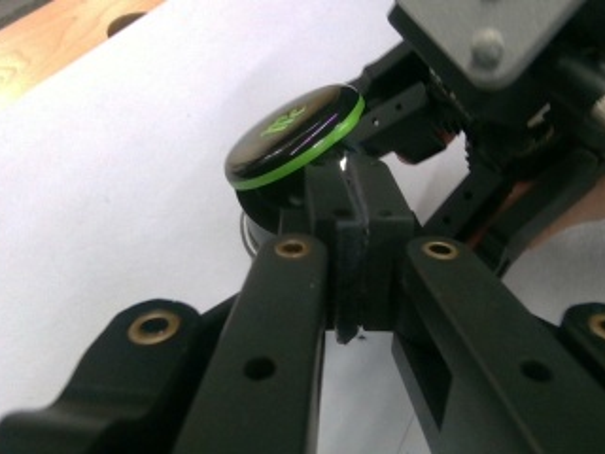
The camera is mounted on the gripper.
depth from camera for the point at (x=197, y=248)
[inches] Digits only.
8.6
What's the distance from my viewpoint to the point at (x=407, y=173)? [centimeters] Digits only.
25.4
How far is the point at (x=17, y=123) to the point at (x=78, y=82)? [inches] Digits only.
1.8
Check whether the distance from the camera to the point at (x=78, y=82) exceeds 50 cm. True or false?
False
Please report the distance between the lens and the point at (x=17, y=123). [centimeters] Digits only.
25.4
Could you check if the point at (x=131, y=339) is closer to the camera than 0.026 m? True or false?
False
